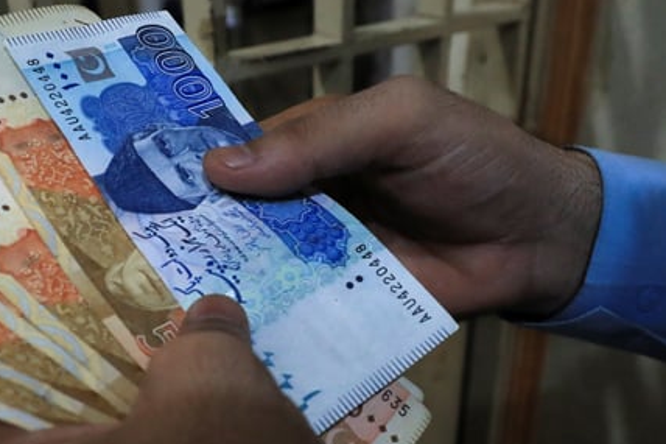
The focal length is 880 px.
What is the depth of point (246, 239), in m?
0.30
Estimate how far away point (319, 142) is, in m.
0.30
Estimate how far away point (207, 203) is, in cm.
30.2
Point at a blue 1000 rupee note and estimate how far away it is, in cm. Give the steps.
Location: (218, 234)
Opposite edges: (50, 35), (392, 377)
Size in the image = √((392 - 50)² + (377 - 35)²) = 484 px
Actual size ≈ 16.3 cm
Distance = focal length × actual size / size in the image = 880 × 16.3 / 484 = 29.6 cm
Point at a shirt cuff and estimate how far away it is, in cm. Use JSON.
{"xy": [648, 260], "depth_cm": 36.4}
